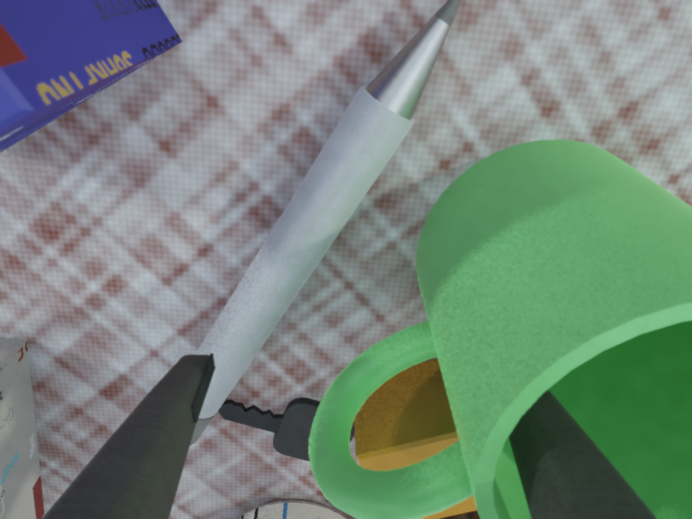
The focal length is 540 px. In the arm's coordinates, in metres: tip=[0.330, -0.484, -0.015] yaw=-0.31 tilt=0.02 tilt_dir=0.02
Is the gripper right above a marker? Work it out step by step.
Marker: at (321, 209)
Where the gripper would land: (347, 275)
Offset right in the image ≈ -0.007 m
Offset up in the image ≈ 0.027 m
Image right, in the arm's axes = (cos(yaw), sin(yaw)) = (cos(-0.31), sin(-0.31)) = (0.952, -0.305)
Image up, in the arm's axes = (-sin(yaw), cos(yaw)) = (0.305, 0.952)
Move = offset right × image right + offset up × image up = -0.007 × (0.952, -0.305) + 0.027 × (0.305, 0.952) = (0.002, 0.028) m
Target = tip + move = (0.330, -0.484) + (0.002, 0.028) = (0.332, -0.456) m
Length of the move = √(0.002² + 0.028²) = 0.028 m
Lined up (within 0.02 m)? 0.028 ≥ 0.02, so no
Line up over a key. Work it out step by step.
Key: at (283, 425)
Where the gripper would land: (347, 275)
Offset right in the image ≈ -0.021 m
Offset up in the image ≈ -0.056 m
Image right, in the arm's axes = (cos(yaw), sin(yaw)) = (cos(-0.31), sin(-0.31)) = (0.952, -0.305)
Image up, in the arm's axes = (-sin(yaw), cos(yaw)) = (0.305, 0.952)
Move = offset right × image right + offset up × image up = -0.021 × (0.952, -0.305) + (-0.056) × (0.305, 0.952) = (-0.037, -0.047) m
Target = tip + move = (0.330, -0.484) + (-0.037, -0.047) = (0.293, -0.531) m
Length of the move = √((-0.037)² + (-0.047)²) = 0.060 m
Lined up already (within 0.02 m)? 0.060 ≥ 0.02, so no
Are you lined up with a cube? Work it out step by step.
Cube: at (407, 424)
Where the gripper would land: (347, 275)
Offset right in the image ≈ 0.017 m
Offset up in the image ≈ -0.033 m
Image right, in the arm's axes = (cos(yaw), sin(yaw)) = (cos(-0.31), sin(-0.31)) = (0.952, -0.305)
Image up, in the arm's axes = (-sin(yaw), cos(yaw)) = (0.305, 0.952)
Move = offset right × image right + offset up × image up = 0.017 × (0.952, -0.305) + (-0.033) × (0.305, 0.952) = (0.006, -0.037) m
Target = tip + move = (0.330, -0.484) + (0.006, -0.037) = (0.336, -0.521) m
Length of the move = √(0.006² + (-0.037)²) = 0.037 m
Lined up (within 0.02 m)? 0.037 ≥ 0.02, so no
